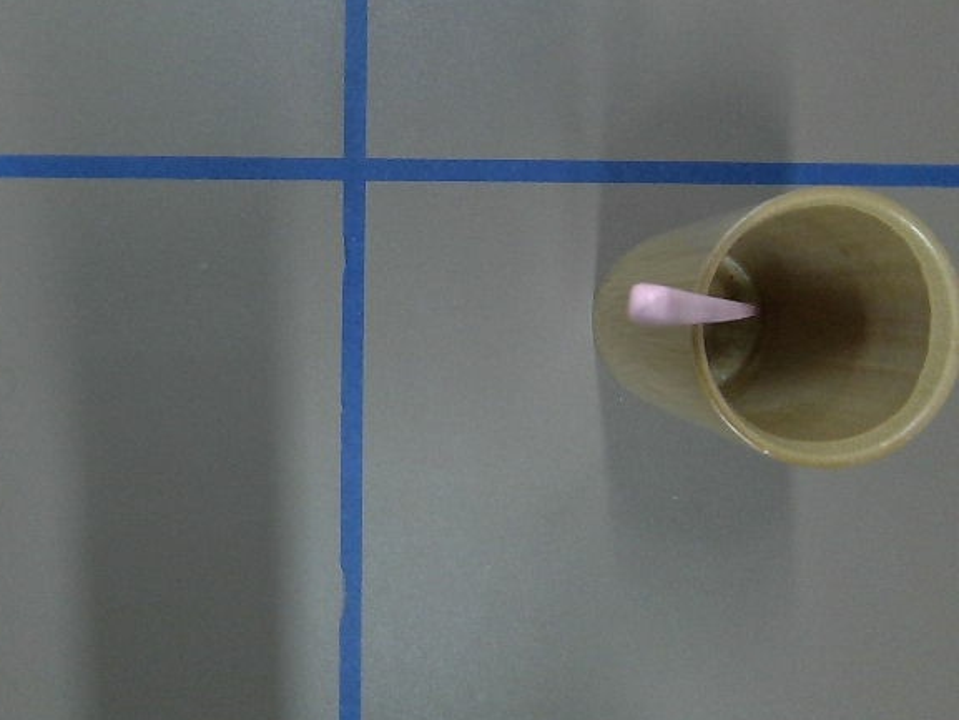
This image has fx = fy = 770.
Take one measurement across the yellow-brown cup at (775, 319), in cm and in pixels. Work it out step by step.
Physical span ≈ 7.6 cm
Endpoints: (775, 197), (775, 458)
Span in the image = 458 − 197 = 261 px
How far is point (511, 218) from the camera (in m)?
0.346
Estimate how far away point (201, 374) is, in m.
0.346
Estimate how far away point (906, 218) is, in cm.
22.3
